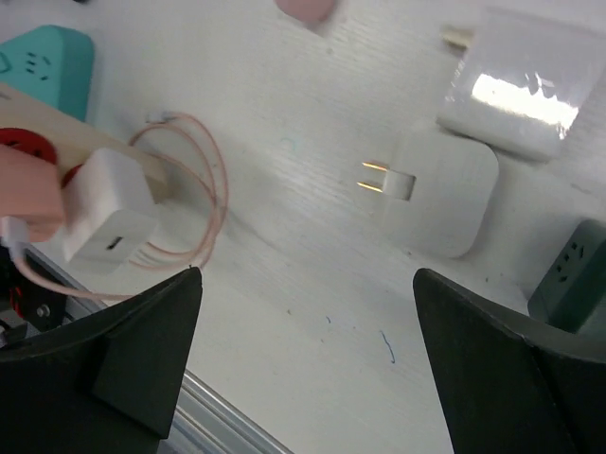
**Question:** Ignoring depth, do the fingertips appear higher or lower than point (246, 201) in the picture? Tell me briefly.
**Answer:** In the picture, the fingertips appear lower than point (246, 201).

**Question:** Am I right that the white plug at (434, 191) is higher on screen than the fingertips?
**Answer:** Yes.

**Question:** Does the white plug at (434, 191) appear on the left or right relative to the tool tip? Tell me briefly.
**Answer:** Right, judging by the image.

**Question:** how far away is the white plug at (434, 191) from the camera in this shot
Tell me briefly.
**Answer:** 212mm.

